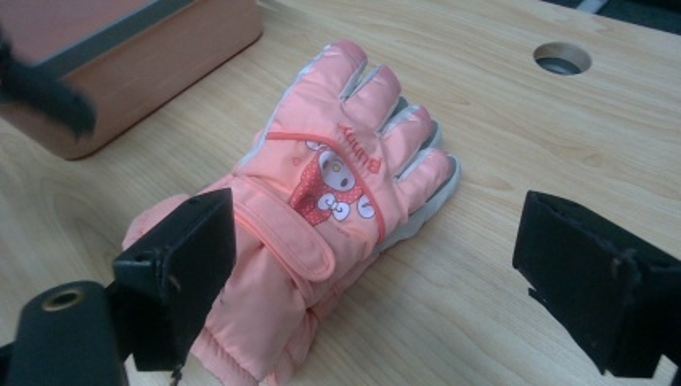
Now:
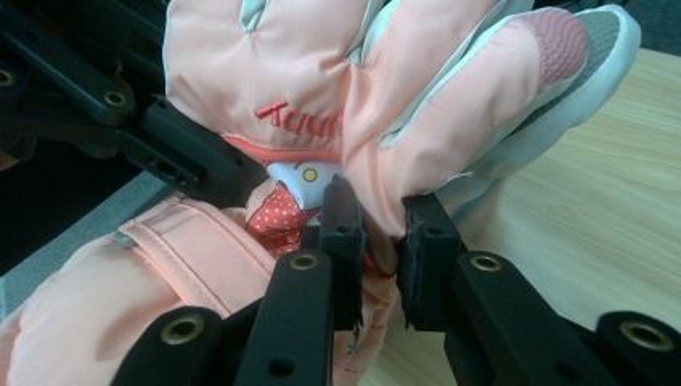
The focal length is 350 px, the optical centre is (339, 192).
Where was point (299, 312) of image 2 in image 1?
on the gripper
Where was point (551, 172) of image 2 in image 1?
[302, 18]
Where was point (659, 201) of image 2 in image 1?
[356, 29]
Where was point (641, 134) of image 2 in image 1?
out of view
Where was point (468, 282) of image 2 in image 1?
on the gripper
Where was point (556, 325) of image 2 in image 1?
on the gripper
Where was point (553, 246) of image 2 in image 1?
[289, 53]
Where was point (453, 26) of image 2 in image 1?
out of view
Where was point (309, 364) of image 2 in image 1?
on the gripper
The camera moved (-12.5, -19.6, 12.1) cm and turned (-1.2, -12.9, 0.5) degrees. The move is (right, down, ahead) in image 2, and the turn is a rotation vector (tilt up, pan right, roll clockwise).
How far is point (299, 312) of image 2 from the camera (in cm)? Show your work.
Match in image 1: it moves with the camera, so can't triangulate
Estimated depth: about 5.4 cm
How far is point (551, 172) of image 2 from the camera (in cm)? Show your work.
Match in image 1: (302, 18)
Lens distortion: small
With the camera's turn undone = (302, 18) rotated by (1.2, 12.9, -0.5) degrees = (380, 9)
Parallax in x = 380 - 551 = -171 px
Pixels from centre = 380 - 339 = 41 px
Depth = (focal length * move right - pixels from centre * move ahead) / parallax = (350 * (-12.5) - 41 * 12.1) / (-171) = (-4375 - 496.1) / (-171) = -4871.1 / (-171) = 28.5 cm
